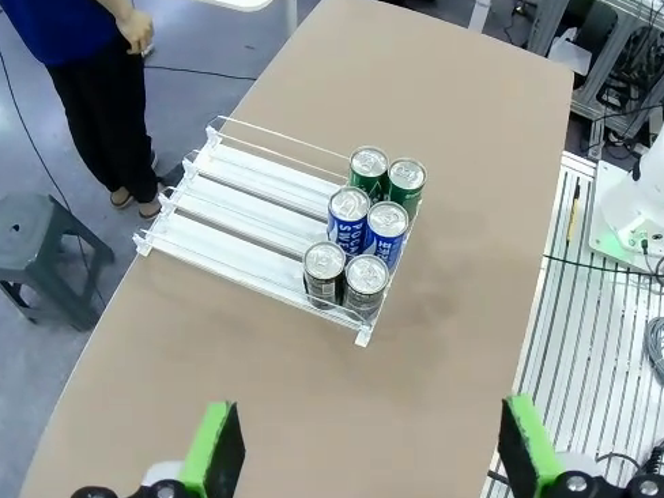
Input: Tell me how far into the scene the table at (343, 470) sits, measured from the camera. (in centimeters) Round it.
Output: 60cm
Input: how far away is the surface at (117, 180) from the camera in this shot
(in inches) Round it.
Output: 65in
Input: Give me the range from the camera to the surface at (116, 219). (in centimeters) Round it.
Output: 178cm
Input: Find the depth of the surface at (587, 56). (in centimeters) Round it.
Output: 190cm
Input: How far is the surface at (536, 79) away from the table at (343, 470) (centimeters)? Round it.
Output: 84cm
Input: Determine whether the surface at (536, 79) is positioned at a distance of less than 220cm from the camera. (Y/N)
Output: Y
